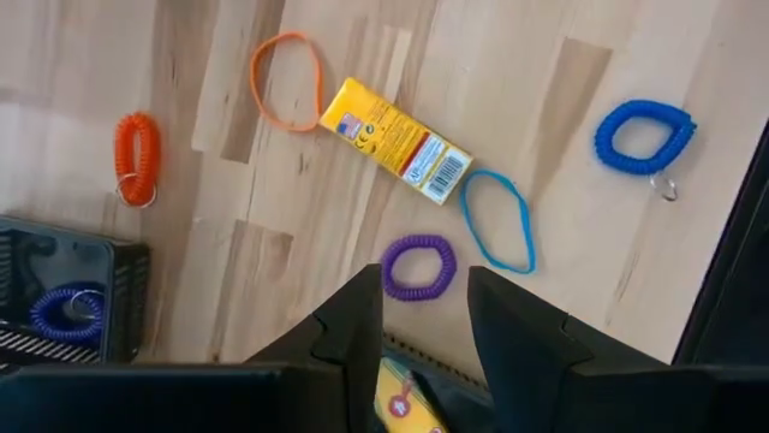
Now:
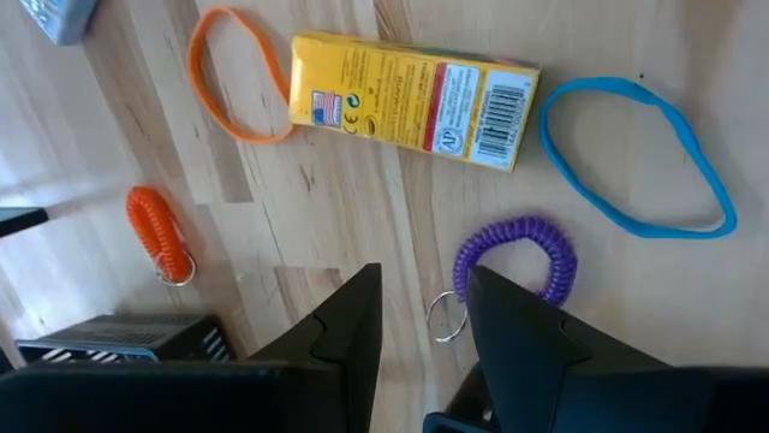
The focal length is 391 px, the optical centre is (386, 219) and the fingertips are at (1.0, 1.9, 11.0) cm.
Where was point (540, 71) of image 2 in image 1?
[473, 158]
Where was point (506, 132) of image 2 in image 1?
[447, 182]
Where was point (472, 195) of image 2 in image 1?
[411, 212]
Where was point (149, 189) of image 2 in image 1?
[150, 120]
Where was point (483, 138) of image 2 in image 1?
[434, 181]
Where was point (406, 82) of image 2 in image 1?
[405, 133]
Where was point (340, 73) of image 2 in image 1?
[369, 111]
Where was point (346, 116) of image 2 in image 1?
[361, 135]
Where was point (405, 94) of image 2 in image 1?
[402, 139]
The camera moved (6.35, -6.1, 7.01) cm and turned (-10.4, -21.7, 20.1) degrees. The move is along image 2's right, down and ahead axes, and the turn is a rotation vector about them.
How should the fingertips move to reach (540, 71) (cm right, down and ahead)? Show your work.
Same point in image 1: (473, 158)
Lens distortion: small
Corrected for the turn = (473, 158) rotated by (10.4, 21.7, -20.1) degrees = (611, 3)
Disparity in x = 611 - 540 = 71 px
Pixels from centre = 611 - 386 = 225 px
Depth = (focal length · move right - pixels from centre · move ahead) / disparity = (391 · 6.35 - 225 · 7.01) / 71 = (2482.85 - 1577.25) / 71 = 905.6 / 71 = 12.8 cm
Right of the camera = (x - centre x) · depth / focal length = (540 - 386) · 12.8 / 391 = 5.0 cm
Down from the camera = (y - centre y) · depth / focal length = (71 - 219) · 12.8 / 391 = -4.8 cm
From the fingertips = (right, down, depth) - fingertips = (5.0, -4.8, 12.8) - (1.0, 1.9, 11.0) = (4.0, -6.7, 1.8) cm
Between the fingers? no
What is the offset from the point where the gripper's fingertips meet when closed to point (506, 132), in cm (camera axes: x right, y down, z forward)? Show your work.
Same point in image 1: (447, 182)
Lens distortion: small
Corrected for the turn = (447, 182) rotated by (10.4, 21.7, -20.1) degrees = (586, 47)
Disparity in y = 47 - 132 = -85 px
Pixels from centre = 47 - 219 = -172 px
Depth = (focal length · move down - pixels from centre · move ahead) / disparity = (391 · (-6.1) - (-172) · 7.01) / (-85) = (-2385.1 - (-1205.72)) / (-85) = -1179.38 / (-85) = 13.9 cm
Right of the camera = (x - centre x) · depth / focal length = (506 - 386) · 13.9 / 391 = 4.3 cm
Down from the camera = (y - centre y) · depth / focal length = (132 - 219) · 13.9 / 391 = -3.1 cm
From the fingertips = (right, down, depth) - fingertips = (4.3, -3.1, 13.9) - (1.0, 1.9, 11.0) = (3.3, -5.0, 2.9) cm
Between the fingers? no
